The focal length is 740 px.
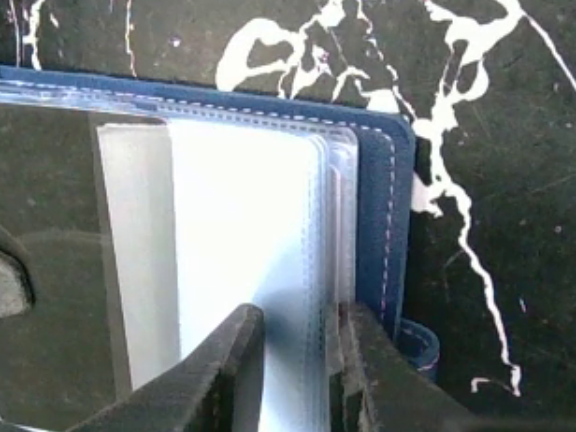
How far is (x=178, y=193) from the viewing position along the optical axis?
154 mm

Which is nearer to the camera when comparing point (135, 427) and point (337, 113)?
point (135, 427)

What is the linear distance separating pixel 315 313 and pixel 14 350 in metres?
0.086

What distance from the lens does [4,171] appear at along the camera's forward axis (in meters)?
0.167

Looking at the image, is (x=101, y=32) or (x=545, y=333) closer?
(x=545, y=333)

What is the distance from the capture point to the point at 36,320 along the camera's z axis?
180 millimetres

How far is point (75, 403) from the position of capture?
7.32 inches

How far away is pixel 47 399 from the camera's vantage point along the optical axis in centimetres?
18.9

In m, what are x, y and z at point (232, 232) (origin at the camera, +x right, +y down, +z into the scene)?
(-0.011, 0.003, 0.148)

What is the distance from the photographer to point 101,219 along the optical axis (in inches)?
6.43

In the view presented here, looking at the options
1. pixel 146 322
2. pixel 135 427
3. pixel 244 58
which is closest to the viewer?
pixel 135 427

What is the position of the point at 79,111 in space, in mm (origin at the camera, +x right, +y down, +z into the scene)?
(-43, -22, 157)

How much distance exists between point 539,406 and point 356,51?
7.8 cm

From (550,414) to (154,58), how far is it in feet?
0.361

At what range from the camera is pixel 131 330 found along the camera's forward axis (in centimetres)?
17.2

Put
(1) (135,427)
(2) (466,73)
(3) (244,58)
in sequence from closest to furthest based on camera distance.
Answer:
(1) (135,427) < (2) (466,73) < (3) (244,58)

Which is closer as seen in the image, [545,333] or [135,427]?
[135,427]

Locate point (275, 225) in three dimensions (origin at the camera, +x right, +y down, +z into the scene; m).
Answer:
(-0.002, 0.002, 0.142)

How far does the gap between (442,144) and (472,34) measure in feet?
0.068

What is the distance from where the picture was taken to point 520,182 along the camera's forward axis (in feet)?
0.427

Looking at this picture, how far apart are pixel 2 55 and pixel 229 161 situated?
0.238 ft

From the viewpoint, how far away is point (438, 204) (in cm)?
13.9

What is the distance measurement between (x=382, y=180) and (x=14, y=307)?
92mm
